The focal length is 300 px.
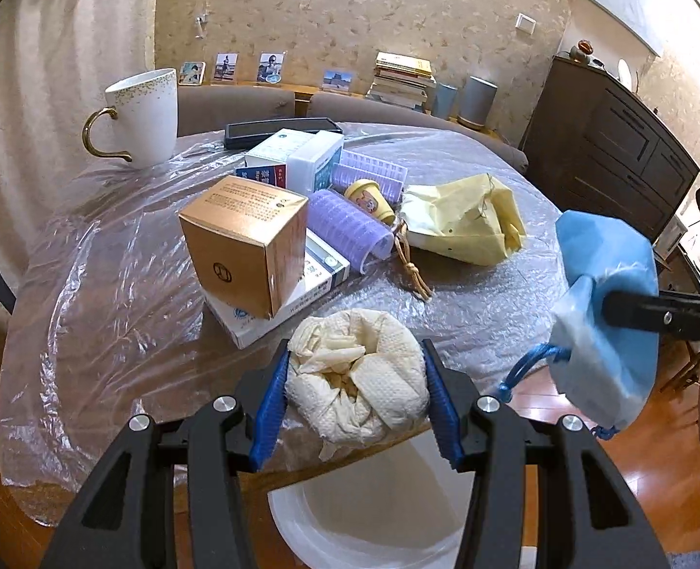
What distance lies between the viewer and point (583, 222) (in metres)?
0.147

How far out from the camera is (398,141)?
418 millimetres

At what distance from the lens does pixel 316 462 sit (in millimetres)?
137

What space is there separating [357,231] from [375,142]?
256 millimetres

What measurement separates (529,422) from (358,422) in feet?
0.179

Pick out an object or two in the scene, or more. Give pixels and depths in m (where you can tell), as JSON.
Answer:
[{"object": "crumpled tissue wad", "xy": [357, 378], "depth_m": 0.098}, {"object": "white bin", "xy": [372, 538]}, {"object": "tabletop", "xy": [479, 296], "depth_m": 0.232}]

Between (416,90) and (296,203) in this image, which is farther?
(416,90)

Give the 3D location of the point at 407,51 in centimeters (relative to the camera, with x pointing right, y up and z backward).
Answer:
(25.3, 103.0, -100.2)

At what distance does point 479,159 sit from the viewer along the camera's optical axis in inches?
16.98

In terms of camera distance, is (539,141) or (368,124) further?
(539,141)

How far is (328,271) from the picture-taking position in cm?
20.1

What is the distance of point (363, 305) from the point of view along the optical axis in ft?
0.685

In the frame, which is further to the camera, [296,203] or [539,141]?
[539,141]

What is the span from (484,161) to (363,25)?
42.16 inches

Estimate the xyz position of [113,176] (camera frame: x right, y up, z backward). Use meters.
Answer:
(-0.298, 0.132, -0.268)

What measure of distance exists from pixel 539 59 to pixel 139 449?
1616 mm

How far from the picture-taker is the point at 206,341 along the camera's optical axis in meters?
0.170

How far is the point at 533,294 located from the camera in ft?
0.800
